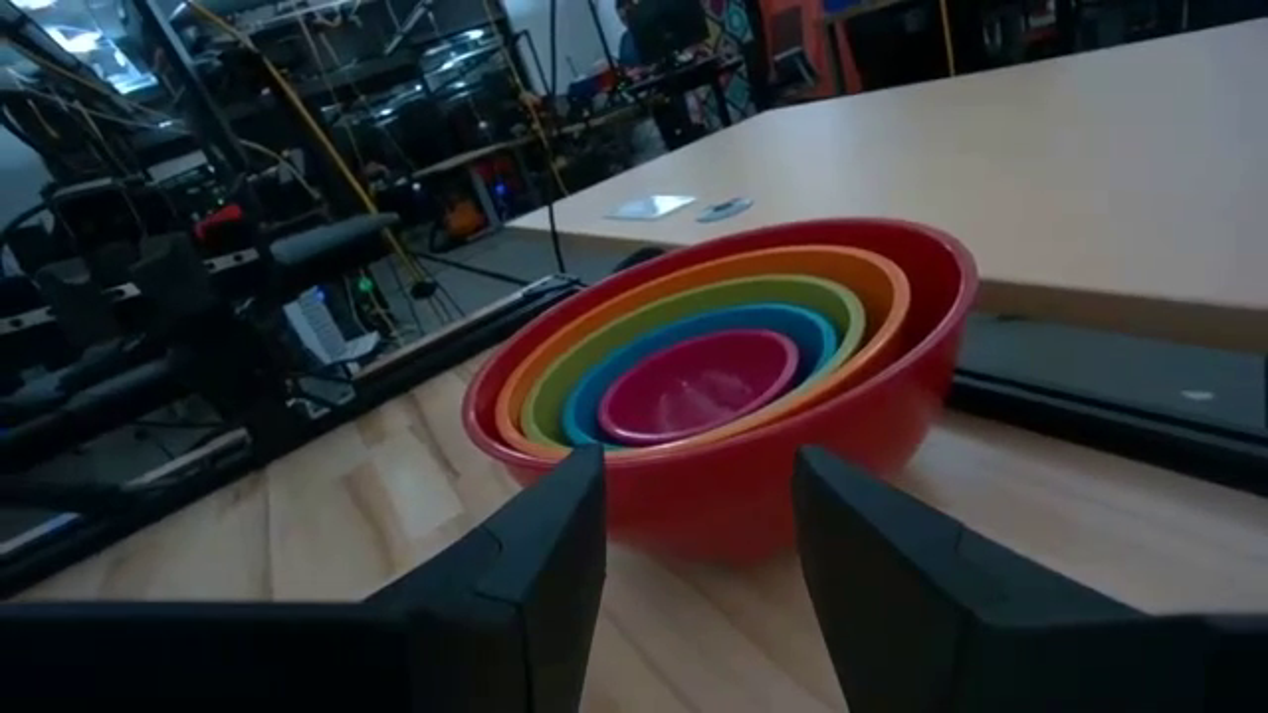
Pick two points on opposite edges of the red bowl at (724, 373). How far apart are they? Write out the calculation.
Physical span: about 10.8 cm
Edges: (601, 421), (796, 348)
Span in pixels = sqrt((796 - 601)^2 + (421 - 348)^2) = 208 px
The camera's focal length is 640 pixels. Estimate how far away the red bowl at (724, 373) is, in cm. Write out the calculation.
Distance = focal length * physical span / span in pixels = 640 * 10.8 / 208 = 33.2 cm
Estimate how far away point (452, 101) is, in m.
5.21
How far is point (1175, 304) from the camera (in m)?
0.33
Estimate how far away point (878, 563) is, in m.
0.07
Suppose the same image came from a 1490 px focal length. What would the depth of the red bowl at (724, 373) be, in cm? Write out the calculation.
Distance = focal length * physical span / span in pixels = 1490 * 10.8 / 208 = 77.4 cm
